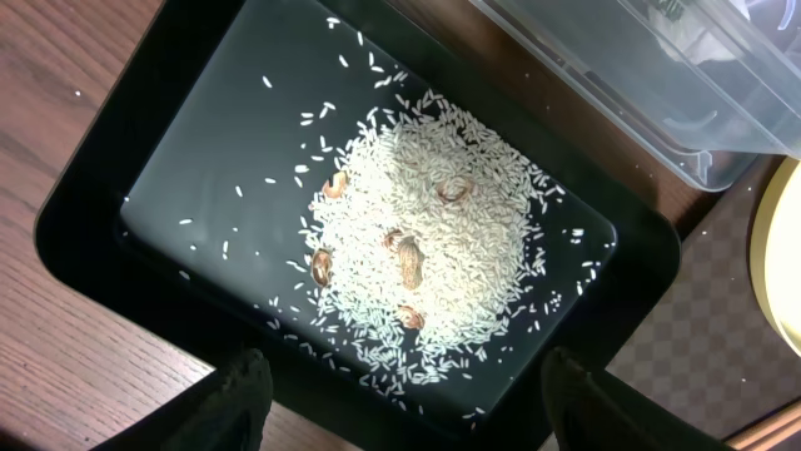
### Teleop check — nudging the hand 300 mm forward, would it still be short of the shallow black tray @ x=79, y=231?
No.

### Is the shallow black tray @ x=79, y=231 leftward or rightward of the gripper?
Left.

